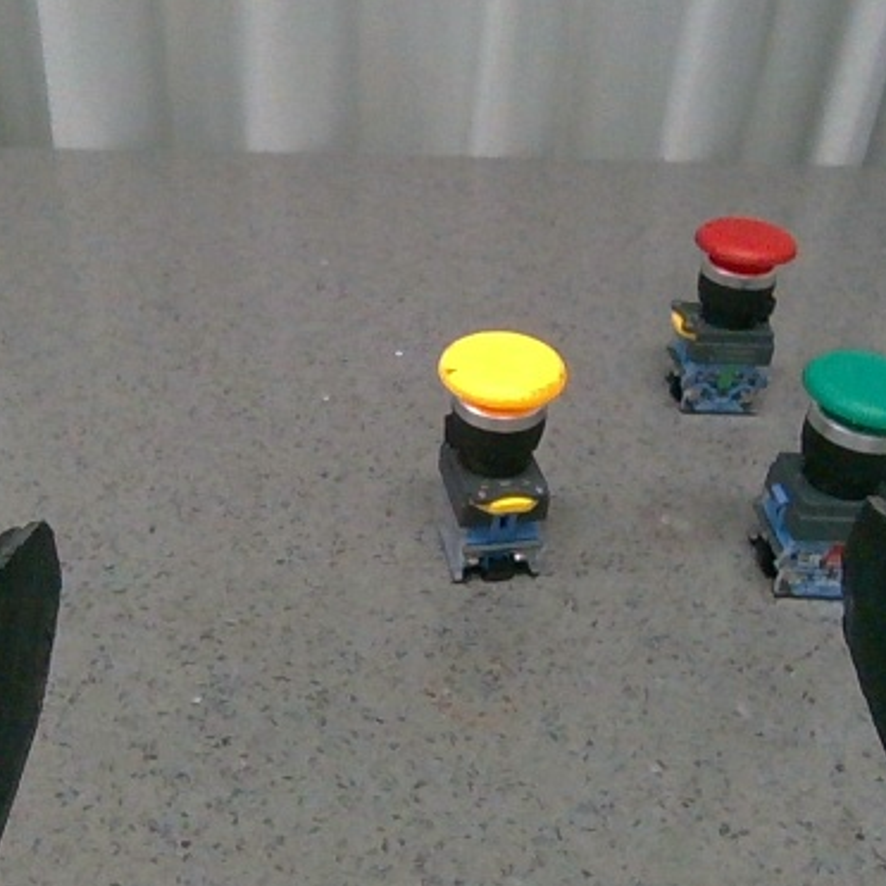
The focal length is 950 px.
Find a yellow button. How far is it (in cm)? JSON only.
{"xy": [498, 372], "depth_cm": 28.7}
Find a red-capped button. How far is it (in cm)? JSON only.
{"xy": [741, 246], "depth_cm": 37.0}
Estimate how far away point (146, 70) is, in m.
0.691
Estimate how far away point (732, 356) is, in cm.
38.7
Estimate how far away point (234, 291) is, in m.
0.499
